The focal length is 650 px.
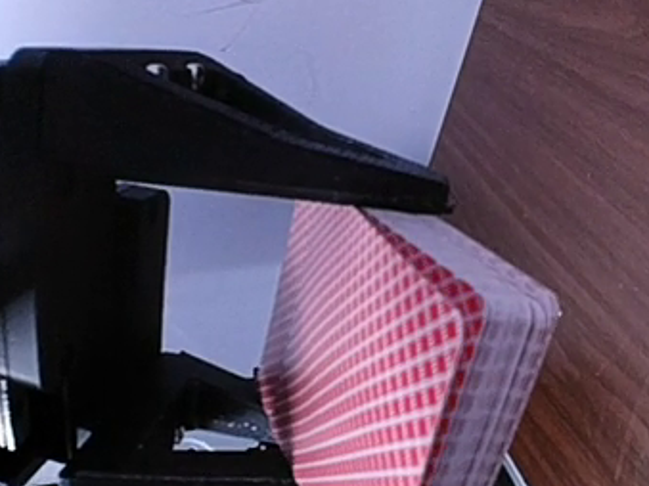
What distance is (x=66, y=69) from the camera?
4.30 inches

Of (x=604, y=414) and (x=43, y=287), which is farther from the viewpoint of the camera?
(x=604, y=414)

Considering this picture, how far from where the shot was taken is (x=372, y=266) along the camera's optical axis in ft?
0.371

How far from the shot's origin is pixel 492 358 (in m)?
0.085

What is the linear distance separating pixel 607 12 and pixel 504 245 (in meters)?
0.167

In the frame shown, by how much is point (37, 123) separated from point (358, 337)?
0.071m

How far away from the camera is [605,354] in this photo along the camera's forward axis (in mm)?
322

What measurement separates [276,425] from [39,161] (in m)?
0.084

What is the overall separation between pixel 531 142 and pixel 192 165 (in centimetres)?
32.6

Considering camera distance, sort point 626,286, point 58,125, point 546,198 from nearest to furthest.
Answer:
point 58,125 < point 626,286 < point 546,198

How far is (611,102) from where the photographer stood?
329 mm

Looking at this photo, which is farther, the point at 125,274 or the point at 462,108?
the point at 462,108

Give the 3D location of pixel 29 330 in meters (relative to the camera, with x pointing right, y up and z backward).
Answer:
(-0.059, -0.017, -0.121)

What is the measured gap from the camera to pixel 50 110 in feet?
0.362

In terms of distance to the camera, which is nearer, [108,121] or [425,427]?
[425,427]

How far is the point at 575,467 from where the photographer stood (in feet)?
1.096

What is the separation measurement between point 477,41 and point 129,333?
38.1 centimetres

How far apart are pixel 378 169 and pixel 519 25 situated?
0.345 m

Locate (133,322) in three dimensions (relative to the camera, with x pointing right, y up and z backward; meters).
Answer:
(-0.053, -0.021, -0.174)

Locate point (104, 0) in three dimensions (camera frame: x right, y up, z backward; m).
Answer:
(-0.171, 0.188, -0.461)

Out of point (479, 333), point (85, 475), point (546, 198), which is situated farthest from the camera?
point (546, 198)

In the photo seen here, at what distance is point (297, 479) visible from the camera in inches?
5.44

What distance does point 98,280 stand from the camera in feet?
0.484
